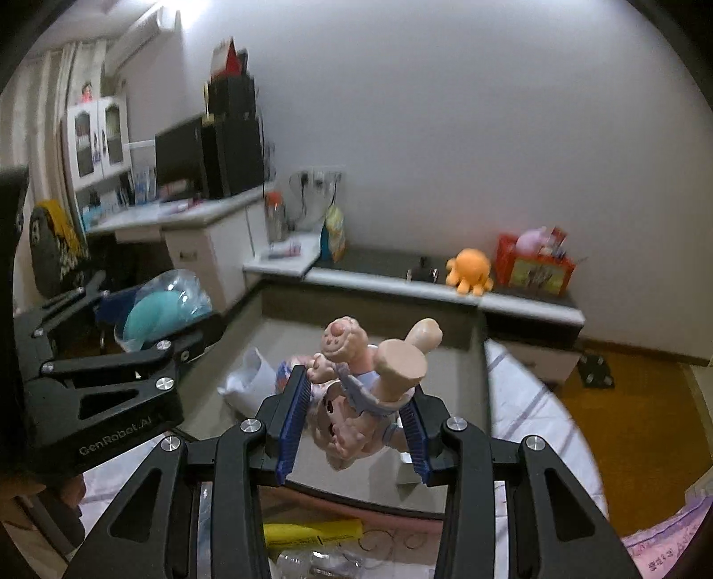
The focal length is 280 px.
Which one is more distant from the lens: the white bag at pixel [250, 383] or the yellow marker at pixel [312, 532]? -> the white bag
Where along the depth axis is the pink doll at pixel [352, 423], counting from the camera? No need to be exact. -> 90 mm
Compared with pixel [249, 178], is the striped tablecloth at pixel [526, 401] closer to the camera? -> yep
What's the length of the vector from the yellow marker at pixel [312, 532] to the striped tablecloth at pixel [526, 401]? No need to be exact. -> 232 mm
How far from the camera would you say pixel [374, 255] is? No need to be exact. -> 1226 mm
Need the camera-distance difference: pixel [267, 224] minus pixel [476, 517]. No need to be exact. -> 1206 mm
Which is farther away in this picture, pixel [475, 123] or pixel [338, 132]? -> pixel [338, 132]
